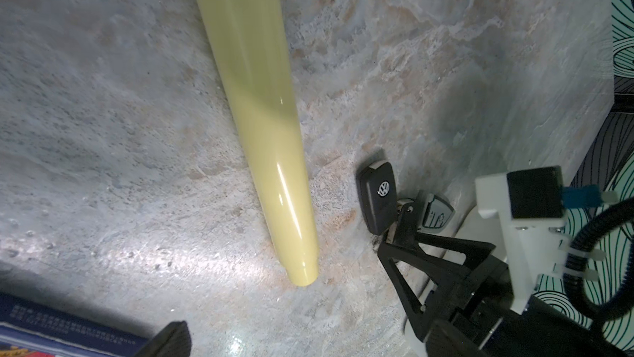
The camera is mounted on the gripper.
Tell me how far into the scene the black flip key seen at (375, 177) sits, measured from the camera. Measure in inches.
The camera is 7.9 inches from the black flip key seen at (375, 177).

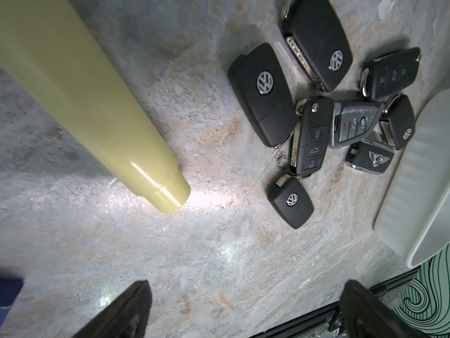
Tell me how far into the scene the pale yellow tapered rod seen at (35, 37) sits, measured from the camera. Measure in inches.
The camera is 2.6 inches from the pale yellow tapered rod seen at (35, 37).

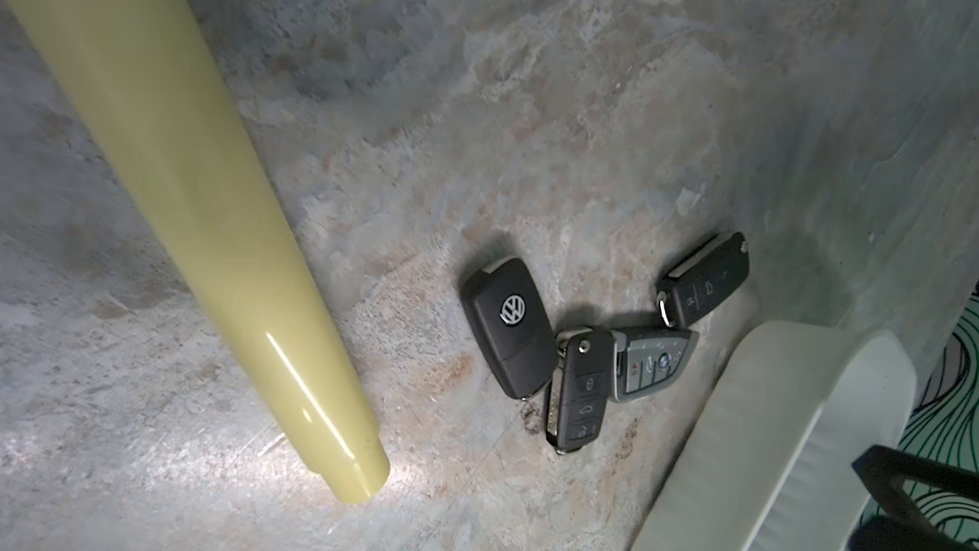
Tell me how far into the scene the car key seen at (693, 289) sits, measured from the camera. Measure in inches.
The camera is 9.4 inches from the car key seen at (693, 289).

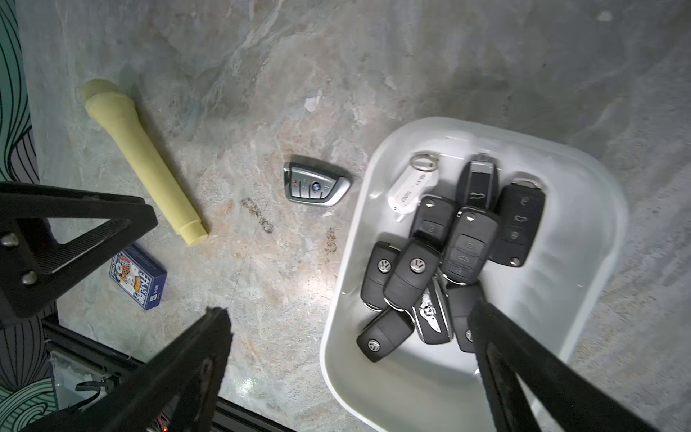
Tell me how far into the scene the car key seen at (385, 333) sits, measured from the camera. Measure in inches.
The camera is 9.9 inches from the car key seen at (385, 333).

